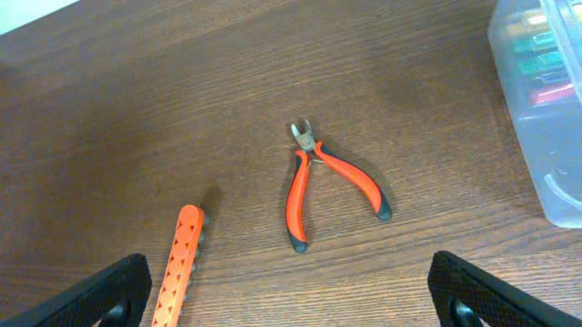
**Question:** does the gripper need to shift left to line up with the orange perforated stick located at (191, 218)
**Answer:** Yep.

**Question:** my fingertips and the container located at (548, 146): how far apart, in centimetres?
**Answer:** Around 20.7 cm.

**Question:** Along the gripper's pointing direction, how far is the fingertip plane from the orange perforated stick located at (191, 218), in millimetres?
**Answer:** Around 135 mm.

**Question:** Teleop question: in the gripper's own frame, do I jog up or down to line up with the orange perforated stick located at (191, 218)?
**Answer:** Down.

